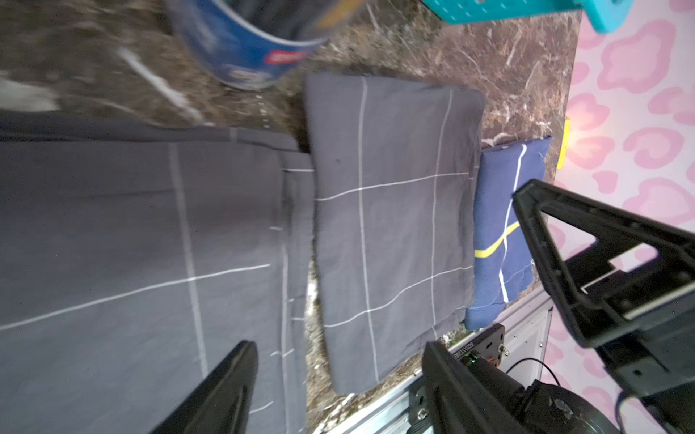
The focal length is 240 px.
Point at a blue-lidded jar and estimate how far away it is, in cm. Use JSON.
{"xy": [252, 62], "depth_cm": 10.6}
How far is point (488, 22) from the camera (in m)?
0.25
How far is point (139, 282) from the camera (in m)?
0.13
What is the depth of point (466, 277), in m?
0.29
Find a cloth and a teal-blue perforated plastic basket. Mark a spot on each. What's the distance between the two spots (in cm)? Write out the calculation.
Cloth: at (394, 133), depth ≈ 20.0 cm
Teal-blue perforated plastic basket: at (606, 12), depth ≈ 14.9 cm
Difference in the image plane ≈ 13.1 cm
Depth difference = 20.0 - 14.9 = 5.1 cm
Distance = √(difference in the image plane² + depth difference²) = √(13.1² + 5.1²) = 14.1 cm
